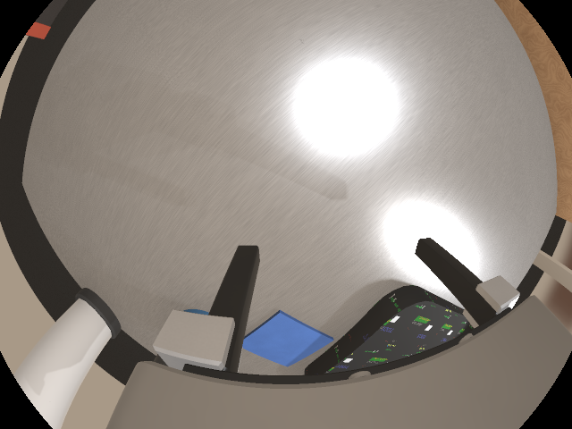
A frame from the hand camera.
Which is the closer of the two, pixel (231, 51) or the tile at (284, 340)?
Pixel (231, 51)

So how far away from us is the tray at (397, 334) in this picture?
18.5 centimeters

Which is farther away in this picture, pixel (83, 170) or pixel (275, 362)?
Pixel (275, 362)

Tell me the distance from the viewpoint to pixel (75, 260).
15.5 centimeters

